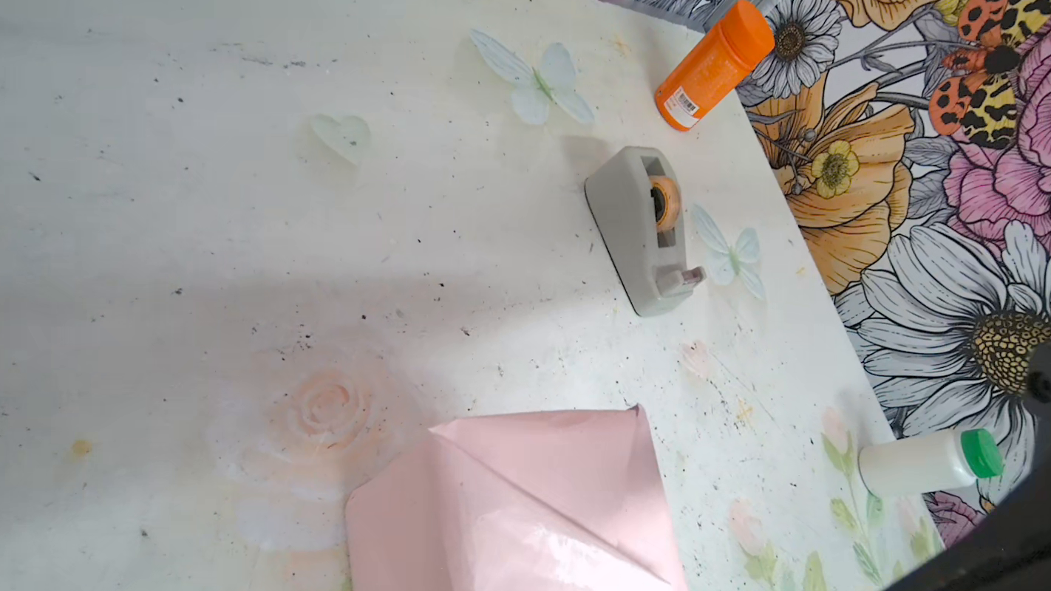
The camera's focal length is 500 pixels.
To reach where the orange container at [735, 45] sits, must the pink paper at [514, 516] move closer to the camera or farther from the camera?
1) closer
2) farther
2)
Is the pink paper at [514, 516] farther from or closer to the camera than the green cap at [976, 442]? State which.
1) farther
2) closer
2)
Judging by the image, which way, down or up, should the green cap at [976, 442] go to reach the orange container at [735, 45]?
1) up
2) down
1)
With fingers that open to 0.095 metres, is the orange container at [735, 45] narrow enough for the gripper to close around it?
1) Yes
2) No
1)
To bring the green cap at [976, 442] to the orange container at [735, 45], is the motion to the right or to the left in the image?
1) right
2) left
2)
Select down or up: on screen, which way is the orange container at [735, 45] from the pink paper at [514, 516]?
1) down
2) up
2)
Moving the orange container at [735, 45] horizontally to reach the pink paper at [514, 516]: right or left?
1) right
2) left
2)
